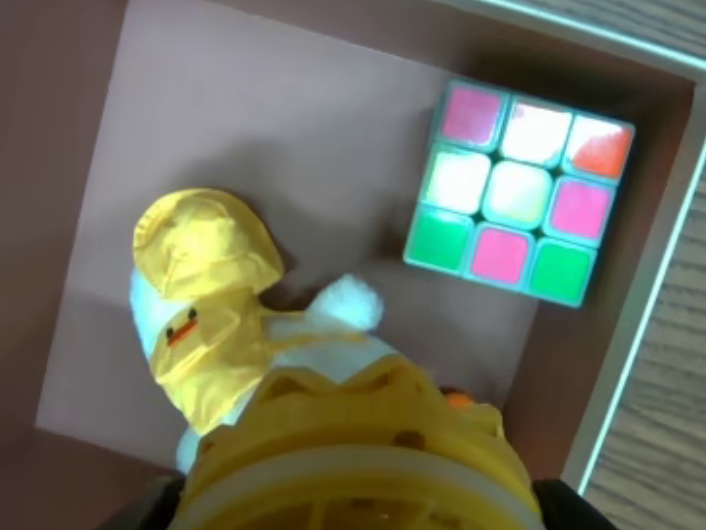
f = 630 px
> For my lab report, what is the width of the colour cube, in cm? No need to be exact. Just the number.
6
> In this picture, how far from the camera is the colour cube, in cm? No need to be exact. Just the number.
19
